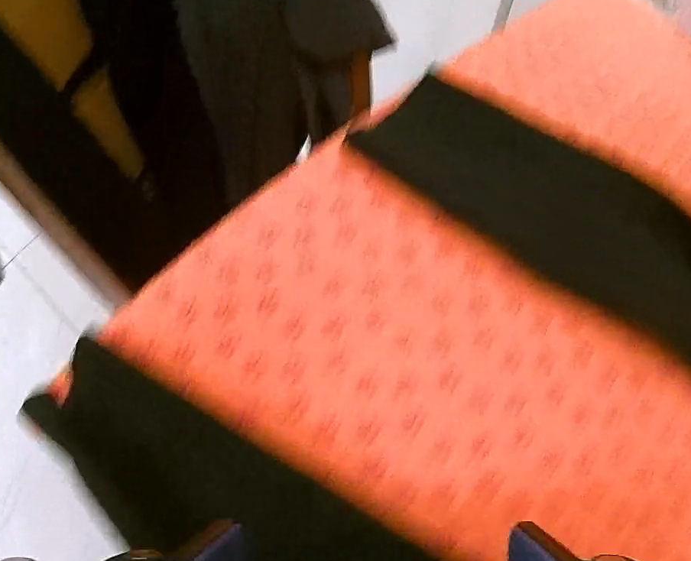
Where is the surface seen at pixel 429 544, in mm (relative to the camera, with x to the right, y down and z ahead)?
(38, 120, 239)

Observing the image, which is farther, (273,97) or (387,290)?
(273,97)

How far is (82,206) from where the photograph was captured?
0.368 metres

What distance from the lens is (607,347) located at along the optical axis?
295 millimetres

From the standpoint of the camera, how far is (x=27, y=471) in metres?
0.957

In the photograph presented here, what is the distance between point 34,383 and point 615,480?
3.661 ft

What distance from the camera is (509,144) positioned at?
358 millimetres

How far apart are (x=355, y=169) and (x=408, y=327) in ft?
0.354

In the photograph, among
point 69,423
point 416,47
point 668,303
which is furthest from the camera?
point 416,47

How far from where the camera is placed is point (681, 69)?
0.437 metres

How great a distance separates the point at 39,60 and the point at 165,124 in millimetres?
128

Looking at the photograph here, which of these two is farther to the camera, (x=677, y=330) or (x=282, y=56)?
(x=282, y=56)

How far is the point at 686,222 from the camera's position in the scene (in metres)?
0.338

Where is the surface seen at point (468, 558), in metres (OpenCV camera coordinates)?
(0.057, 0.127, 0.236)

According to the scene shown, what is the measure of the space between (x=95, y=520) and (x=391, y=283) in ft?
2.960

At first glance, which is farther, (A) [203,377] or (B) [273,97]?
(B) [273,97]

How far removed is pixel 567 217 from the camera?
33.3 centimetres

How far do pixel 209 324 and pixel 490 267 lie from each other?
0.156 meters

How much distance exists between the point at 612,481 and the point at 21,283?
1257 millimetres

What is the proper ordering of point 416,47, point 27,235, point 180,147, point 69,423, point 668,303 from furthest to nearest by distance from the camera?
point 416,47, point 27,235, point 180,147, point 668,303, point 69,423

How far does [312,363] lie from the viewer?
280 millimetres

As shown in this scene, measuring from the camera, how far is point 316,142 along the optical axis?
1.953 ft

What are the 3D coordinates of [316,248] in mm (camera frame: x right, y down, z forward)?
(-16, -18, 313)
